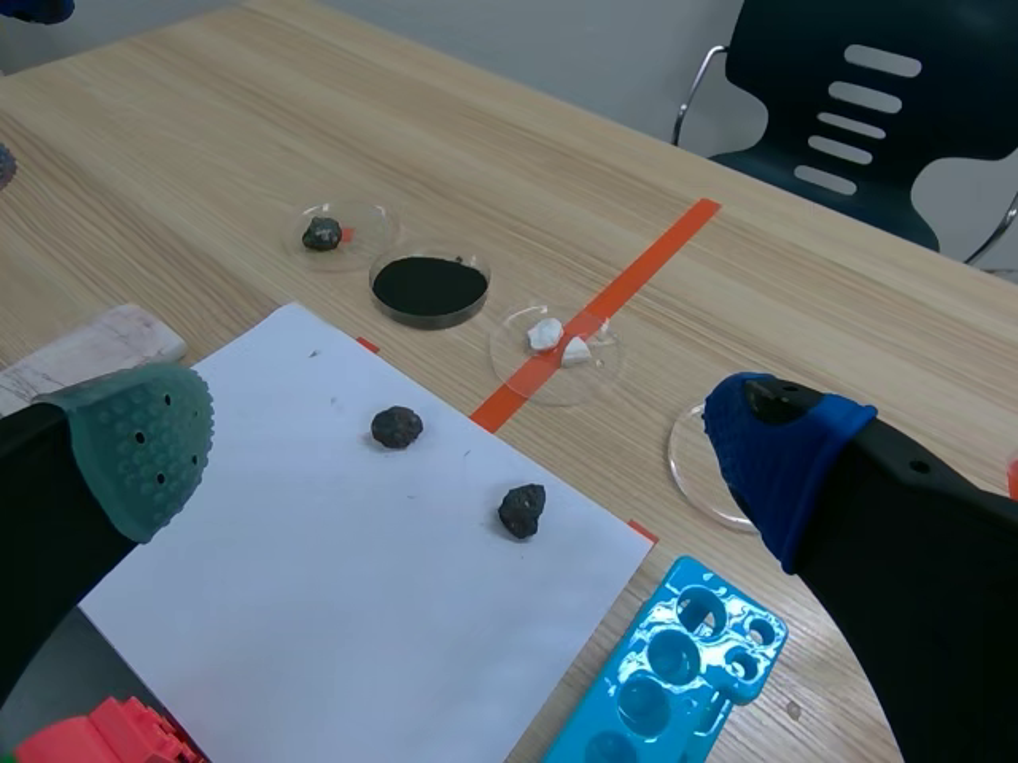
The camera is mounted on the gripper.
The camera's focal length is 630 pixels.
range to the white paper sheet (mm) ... 324
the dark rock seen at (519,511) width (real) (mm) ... 22
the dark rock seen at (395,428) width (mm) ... 26
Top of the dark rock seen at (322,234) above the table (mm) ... 20
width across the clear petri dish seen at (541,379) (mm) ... 91
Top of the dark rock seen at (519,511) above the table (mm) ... 19
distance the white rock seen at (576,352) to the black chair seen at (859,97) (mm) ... 875
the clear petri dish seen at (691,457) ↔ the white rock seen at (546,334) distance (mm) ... 124
